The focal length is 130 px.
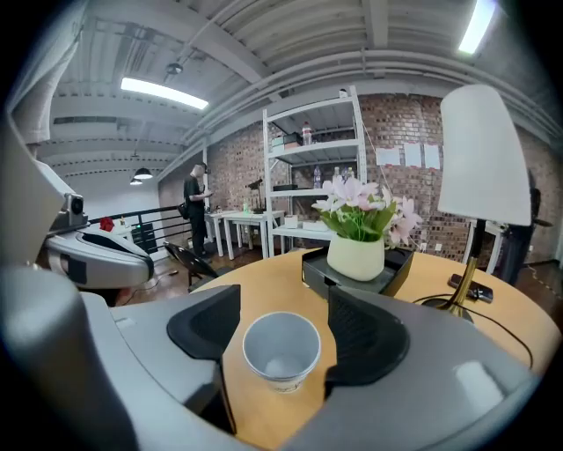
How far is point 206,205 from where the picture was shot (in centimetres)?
283.1

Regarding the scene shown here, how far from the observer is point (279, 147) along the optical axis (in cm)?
128.3

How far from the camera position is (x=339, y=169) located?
157.0cm

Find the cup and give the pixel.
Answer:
[281,349]

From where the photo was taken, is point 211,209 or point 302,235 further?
point 211,209

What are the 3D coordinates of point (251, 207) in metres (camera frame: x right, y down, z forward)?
(-0.610, -0.282, 2.403)

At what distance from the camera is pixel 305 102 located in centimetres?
155.9

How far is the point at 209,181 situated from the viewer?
2.905 meters

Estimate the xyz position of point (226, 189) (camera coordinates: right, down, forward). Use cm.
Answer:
(-123.1, -70.2, 266.4)

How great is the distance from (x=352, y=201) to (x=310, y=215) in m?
1.683

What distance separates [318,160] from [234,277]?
67.58 inches

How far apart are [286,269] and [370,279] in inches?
9.92

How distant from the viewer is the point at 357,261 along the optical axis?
0.230 m

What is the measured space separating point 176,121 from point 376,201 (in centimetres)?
373.6

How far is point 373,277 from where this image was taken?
222 millimetres

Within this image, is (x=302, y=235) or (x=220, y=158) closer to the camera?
(x=302, y=235)

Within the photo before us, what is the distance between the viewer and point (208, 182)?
115.49 inches

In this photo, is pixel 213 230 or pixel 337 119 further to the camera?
pixel 213 230
